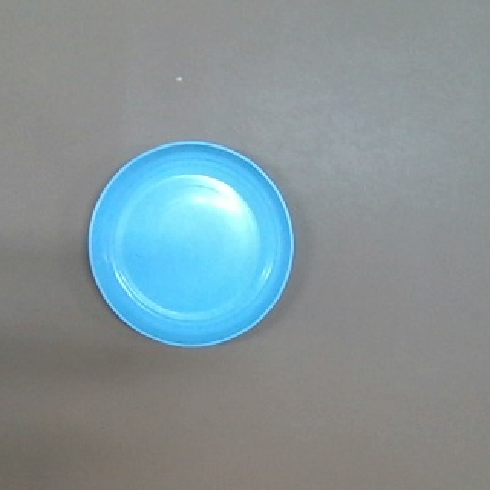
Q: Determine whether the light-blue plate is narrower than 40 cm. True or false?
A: true
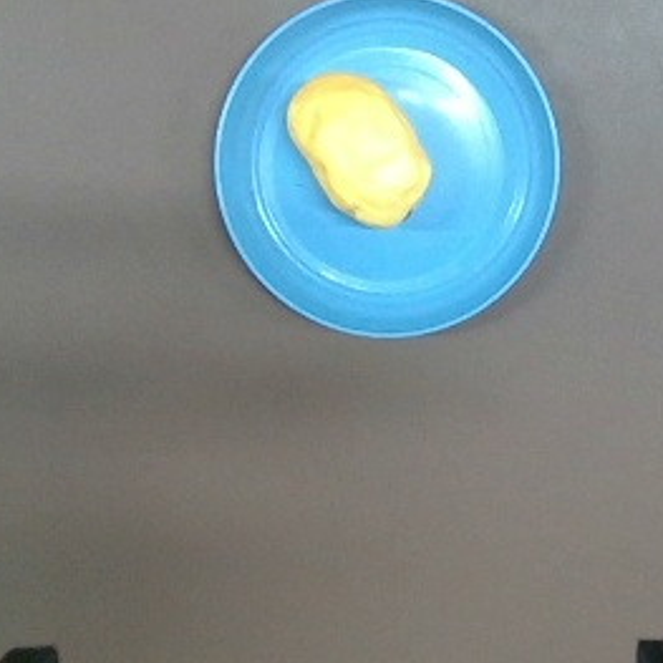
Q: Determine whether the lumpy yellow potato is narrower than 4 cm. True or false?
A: false
